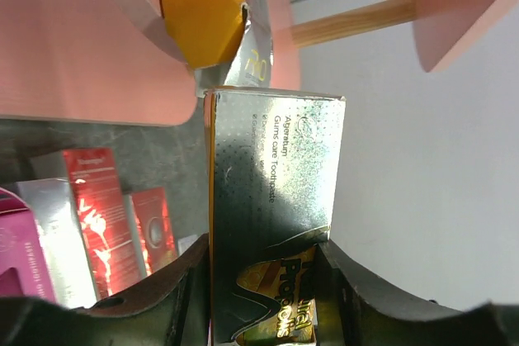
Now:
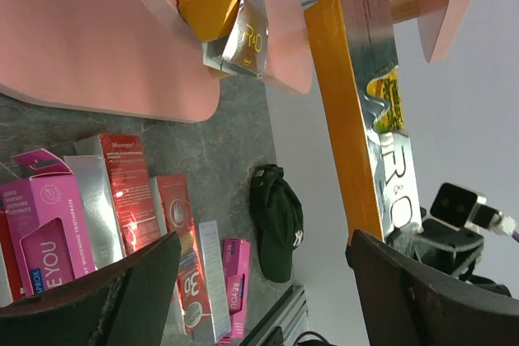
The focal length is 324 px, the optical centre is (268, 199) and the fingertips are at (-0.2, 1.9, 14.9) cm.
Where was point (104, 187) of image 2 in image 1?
[69, 213]
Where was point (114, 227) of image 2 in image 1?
[83, 259]
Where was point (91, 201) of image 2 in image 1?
[54, 232]
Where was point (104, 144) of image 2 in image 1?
[68, 162]
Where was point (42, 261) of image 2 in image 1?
out of view
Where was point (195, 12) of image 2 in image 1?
[189, 36]
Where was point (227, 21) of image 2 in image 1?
[228, 45]
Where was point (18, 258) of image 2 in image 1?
out of view
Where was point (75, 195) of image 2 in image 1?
[33, 236]
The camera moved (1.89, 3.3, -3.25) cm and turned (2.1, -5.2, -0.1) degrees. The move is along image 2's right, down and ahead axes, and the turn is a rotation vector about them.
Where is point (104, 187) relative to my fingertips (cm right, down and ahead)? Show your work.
In image 1: (69, 213)
Lens distortion: small
Without the rotation = (69, 213) rotated by (-2.1, 5.2, 0.1) degrees = (107, 224)
Parallax in y = 224 − 187 = 37 px
Pixels from centre = 224 − 199 = 25 px
Depth = (focal length × move down − pixels from centre × move ahead) ÷ parallax = (324 × 3.3 − 25 × (-3.25)) ÷ 37 = (1069.2 − (-81.25)) ÷ 37 = 1150.45 ÷ 37 = 31.1 cm
Right of the camera ≈ -15.9 cm
Down from the camera ≈ -1.2 cm
Offset = (right, down, depth) − fingertips = (-15.9, -1.2, 31.1) − (-0.2, 1.9, 14.9) = (-15.7, -3.1, 16.2) cm
Would closing now pinch that exact spot? no
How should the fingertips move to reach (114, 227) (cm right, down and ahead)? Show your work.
In image 1: (83, 259)
Lens distortion: small
Without the rotation = (83, 259) rotated by (-2.1, 5.2, 0.1) degrees = (119, 268)
Parallax in y = 268 − 227 = 41 px
Pixels from centre = 268 − 199 = 69 px
Depth = (focal length × move down − pixels from centre × move ahead) ÷ parallax = (324 × 3.3 − 69 × (-3.25)) ÷ 41 = (1069.2 − (-224.25)) ÷ 41 = 1293.45 ÷ 41 = 31.5 cm
Right of the camera = (x − centre x) × depth ÷ focal length = (114 − 268) × 31.5 ÷ 324 = -15.0 cm
Down from the camera = (y − centre y) × depth ÷ focal length = (227 − 199) × 31.5 ÷ 324 = 2.7 cm
Offset = (right, down, depth) − fingertips = (-15.0, 2.7, 31.5) − (-0.2, 1.9, 14.9) = (-14.8, 0.8, 16.6) cm
Would closing now pinch that exact spot? no
